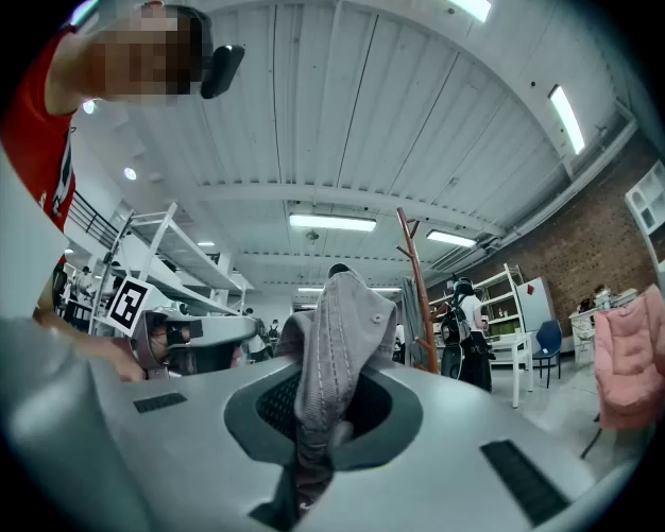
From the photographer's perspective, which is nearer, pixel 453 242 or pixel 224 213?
pixel 224 213

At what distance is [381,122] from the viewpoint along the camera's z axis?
122.2cm

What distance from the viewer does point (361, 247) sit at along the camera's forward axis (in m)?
3.354

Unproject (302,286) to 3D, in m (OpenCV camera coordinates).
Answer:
(-0.864, 0.578, 4.487)

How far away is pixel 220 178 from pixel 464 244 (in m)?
4.167

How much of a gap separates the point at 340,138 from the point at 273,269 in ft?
11.001

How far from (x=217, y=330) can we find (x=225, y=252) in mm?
3231

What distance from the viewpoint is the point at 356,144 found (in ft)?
4.777

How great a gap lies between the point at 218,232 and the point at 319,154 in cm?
205.6

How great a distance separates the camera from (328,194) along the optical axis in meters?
1.915

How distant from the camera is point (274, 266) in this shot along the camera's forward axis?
3.834 meters

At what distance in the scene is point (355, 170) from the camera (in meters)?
1.744

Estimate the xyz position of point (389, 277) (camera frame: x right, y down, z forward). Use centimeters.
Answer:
(168.1, 34.6, 457.2)

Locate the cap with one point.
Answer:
(336, 343)

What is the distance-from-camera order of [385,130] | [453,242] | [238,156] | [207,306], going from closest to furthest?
1. [385,130]
2. [238,156]
3. [207,306]
4. [453,242]

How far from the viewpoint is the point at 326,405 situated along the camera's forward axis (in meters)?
0.066

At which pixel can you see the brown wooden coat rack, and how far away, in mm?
[418,290], 611 mm

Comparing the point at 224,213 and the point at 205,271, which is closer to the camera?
the point at 205,271

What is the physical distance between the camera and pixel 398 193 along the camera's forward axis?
2.060 meters
